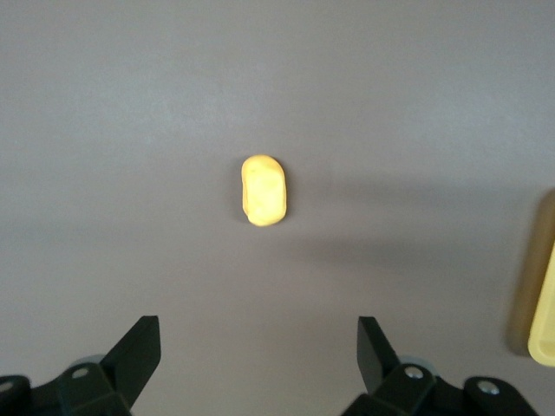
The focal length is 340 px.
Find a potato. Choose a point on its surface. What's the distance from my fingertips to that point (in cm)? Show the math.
Where the fingertips would meet: pixel (259, 338), depth: about 16.4 cm
Potato: pixel (264, 190), depth: about 39.5 cm
Forward = object depth - fingertip depth = 39.5 - 16.4 = 23.1 cm
Right of the fingertips: about -0.8 cm
Down from the fingertips: about -8.7 cm
Total distance = sqrt(forward^2 + right^2 + down^2) = sqrt(23.1^2 + (-0.8)^2 + (-8.7)^2) = 24.7 cm
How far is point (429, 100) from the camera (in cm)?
42.7
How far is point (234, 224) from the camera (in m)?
0.465
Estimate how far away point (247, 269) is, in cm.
47.6
